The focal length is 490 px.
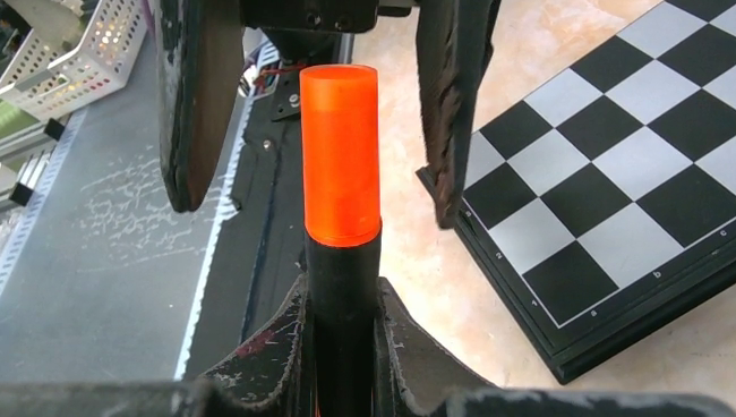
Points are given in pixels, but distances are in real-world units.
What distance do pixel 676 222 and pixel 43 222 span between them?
70.1 cm

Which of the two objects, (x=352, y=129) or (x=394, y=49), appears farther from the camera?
(x=394, y=49)

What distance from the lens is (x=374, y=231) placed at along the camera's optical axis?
9.9 centimetres

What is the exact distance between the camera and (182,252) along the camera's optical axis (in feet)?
1.54

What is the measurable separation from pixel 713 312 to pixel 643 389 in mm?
54

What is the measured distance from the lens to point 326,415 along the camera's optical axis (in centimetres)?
11.6

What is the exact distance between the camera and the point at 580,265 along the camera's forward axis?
0.26 meters

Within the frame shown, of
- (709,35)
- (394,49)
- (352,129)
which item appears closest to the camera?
(352,129)

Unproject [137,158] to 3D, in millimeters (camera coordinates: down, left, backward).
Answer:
(-62, 286, -604)

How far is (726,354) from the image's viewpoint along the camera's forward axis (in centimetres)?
24.0

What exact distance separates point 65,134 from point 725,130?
821mm

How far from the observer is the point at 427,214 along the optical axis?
1.202 ft

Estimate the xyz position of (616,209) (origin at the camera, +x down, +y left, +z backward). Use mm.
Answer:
(0, -133, -263)

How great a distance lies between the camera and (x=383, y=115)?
1.461ft

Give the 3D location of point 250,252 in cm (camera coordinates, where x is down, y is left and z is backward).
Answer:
(3.8, 10.3, -42.7)

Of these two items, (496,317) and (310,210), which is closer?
(310,210)

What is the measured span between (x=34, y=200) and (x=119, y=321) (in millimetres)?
344

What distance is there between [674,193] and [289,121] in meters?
0.35

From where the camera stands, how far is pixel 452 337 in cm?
31.1

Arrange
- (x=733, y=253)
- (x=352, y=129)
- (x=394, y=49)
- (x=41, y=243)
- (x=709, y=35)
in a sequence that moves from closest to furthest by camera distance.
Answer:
1. (x=352, y=129)
2. (x=733, y=253)
3. (x=709, y=35)
4. (x=394, y=49)
5. (x=41, y=243)

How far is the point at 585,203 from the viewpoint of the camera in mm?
273

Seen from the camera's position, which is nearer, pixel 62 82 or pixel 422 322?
pixel 422 322

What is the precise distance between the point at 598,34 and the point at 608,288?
0.23m
